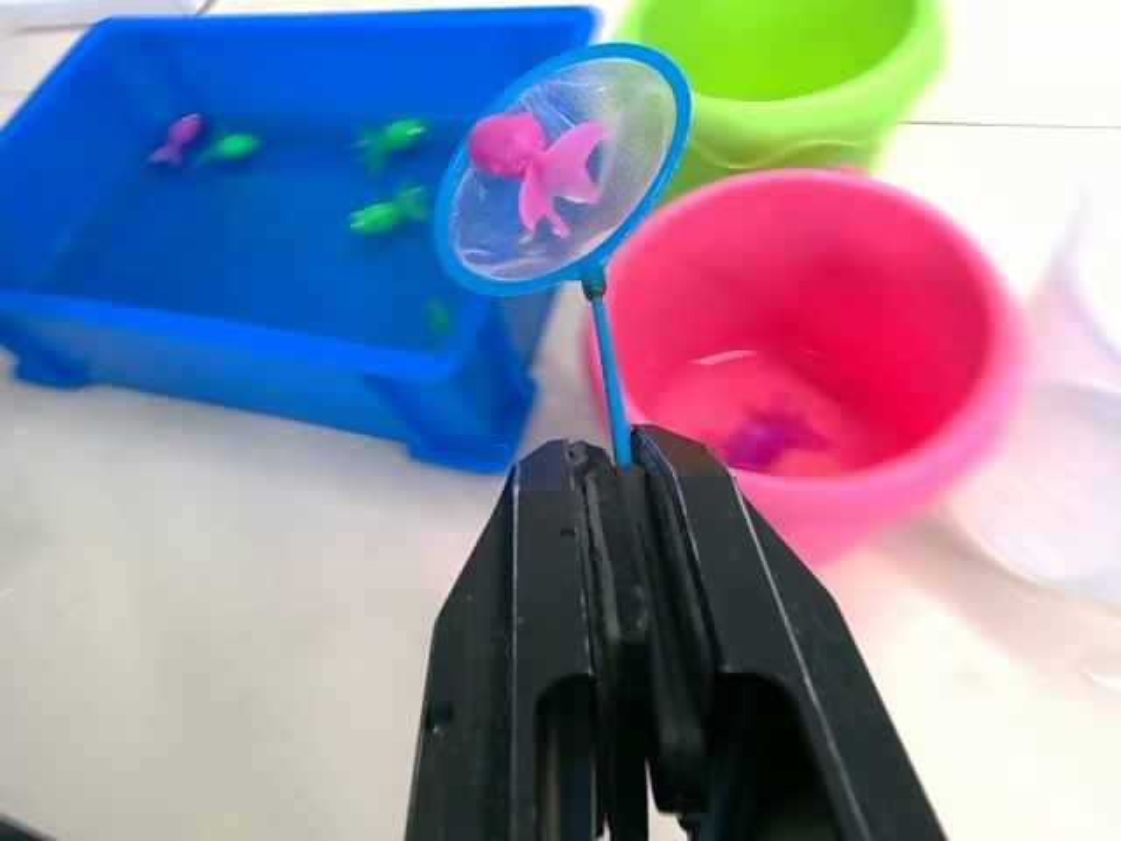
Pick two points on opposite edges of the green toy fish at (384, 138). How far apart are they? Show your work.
Real span: about 3.6 cm
Edge pixels: (362, 155), (411, 119)
Span in the image = sqrt((411 - 362)^2 + (155 - 119)^2) = 61 px
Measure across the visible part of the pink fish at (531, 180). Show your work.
Real span: about 2.7 cm
Edge pixels: (524, 224), (540, 124)
Span in the image = sqrt((540 - 524)^2 + (224 - 124)^2) = 101 px
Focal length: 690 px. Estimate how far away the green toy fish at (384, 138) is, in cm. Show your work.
Depth = focal length * real span / span in the image = 690 * 3.6 / 61 = 40.7 cm
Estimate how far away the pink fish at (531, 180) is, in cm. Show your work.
Depth = focal length * real span / span in the image = 690 * 2.7 / 101 = 18.4 cm
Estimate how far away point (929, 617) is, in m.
0.238
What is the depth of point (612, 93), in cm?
17.4
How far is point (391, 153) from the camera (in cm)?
38.3
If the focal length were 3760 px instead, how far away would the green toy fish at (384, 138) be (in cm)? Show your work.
Depth = focal length * real span / span in the image = 3760 * 3.6 / 61 = 221.9 cm
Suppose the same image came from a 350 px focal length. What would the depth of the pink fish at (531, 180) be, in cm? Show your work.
Depth = focal length * real span / span in the image = 350 * 2.7 / 101 = 9.4 cm
